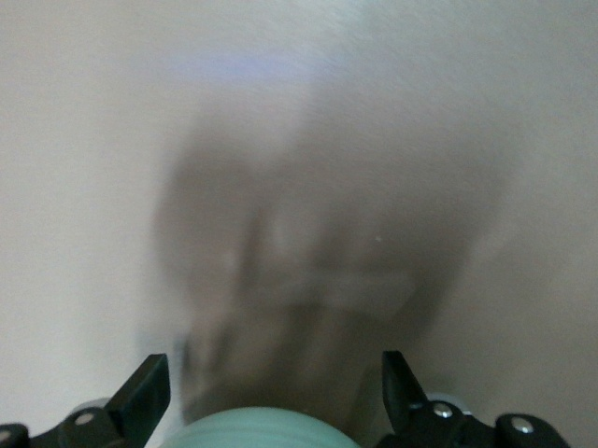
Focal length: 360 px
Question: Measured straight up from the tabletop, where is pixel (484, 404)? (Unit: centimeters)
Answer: It's 0.0cm up.

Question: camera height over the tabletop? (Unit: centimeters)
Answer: The camera is at 12.6cm.

